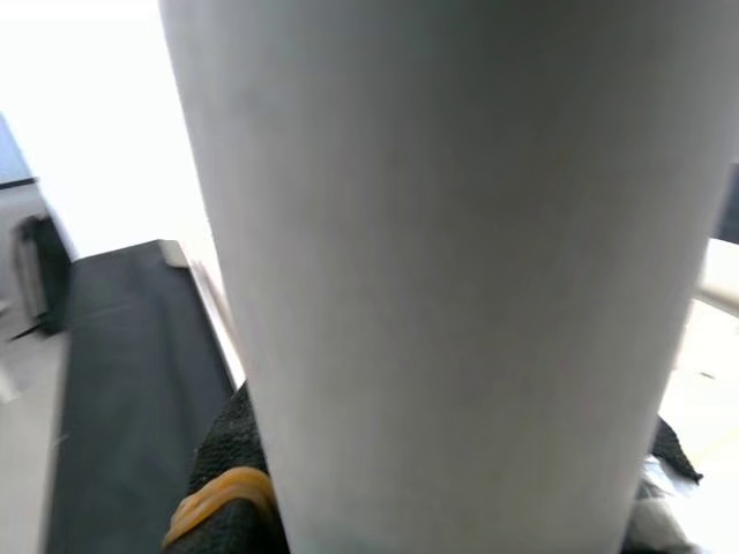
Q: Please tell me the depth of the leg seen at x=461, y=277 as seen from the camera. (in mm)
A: 51 mm.
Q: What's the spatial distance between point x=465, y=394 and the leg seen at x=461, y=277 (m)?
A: 0.016 m or so.
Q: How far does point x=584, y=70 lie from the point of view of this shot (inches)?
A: Close to 1.7 in.
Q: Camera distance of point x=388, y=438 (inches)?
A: 2.4 in.
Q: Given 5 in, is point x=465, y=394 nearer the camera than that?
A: yes
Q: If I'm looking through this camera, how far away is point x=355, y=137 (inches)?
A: Estimated at 1.8 in.
